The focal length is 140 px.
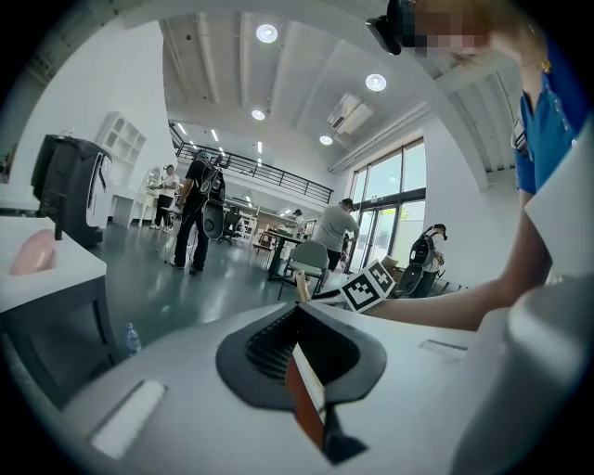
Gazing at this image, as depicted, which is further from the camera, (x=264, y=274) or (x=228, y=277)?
(x=264, y=274)

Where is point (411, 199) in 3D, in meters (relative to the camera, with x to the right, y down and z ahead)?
(3.060, -0.882, 3.011)

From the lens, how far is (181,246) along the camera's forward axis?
1438 millimetres

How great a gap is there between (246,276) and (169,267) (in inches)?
42.56

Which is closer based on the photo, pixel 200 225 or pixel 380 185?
pixel 200 225

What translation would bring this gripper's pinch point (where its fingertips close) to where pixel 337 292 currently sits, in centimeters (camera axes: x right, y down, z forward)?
(9.9, 9.8, 22.2)

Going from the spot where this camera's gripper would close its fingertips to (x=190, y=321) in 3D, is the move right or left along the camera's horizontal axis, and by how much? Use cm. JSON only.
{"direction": "left", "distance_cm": 76.4}

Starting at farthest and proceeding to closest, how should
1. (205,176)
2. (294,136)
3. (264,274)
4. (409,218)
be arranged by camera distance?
(294,136), (409,218), (264,274), (205,176)

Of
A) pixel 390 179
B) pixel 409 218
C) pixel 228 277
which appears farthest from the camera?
pixel 390 179

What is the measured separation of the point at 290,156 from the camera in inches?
253.11

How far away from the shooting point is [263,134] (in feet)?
19.602

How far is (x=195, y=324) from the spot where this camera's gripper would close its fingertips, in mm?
1129

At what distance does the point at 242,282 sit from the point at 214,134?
28.223ft

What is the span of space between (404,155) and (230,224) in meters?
5.826

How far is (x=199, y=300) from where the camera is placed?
3.483 ft

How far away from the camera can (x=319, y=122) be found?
5197 mm

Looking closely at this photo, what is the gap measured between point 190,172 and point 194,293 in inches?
53.54

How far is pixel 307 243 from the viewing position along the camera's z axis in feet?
5.002

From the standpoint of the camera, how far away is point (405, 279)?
1639 millimetres

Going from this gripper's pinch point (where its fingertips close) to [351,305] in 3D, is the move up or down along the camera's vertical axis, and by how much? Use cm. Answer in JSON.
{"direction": "down", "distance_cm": 8.5}

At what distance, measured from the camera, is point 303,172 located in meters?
6.630

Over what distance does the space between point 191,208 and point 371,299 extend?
1855 millimetres

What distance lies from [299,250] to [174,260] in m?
1.753

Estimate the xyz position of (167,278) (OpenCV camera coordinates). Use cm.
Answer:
(-133.9, 47.8, 112.5)

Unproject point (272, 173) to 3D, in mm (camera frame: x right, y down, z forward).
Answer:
(-1095, -2889, 6333)

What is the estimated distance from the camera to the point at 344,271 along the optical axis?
15.790 ft

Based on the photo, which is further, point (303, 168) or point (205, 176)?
point (303, 168)
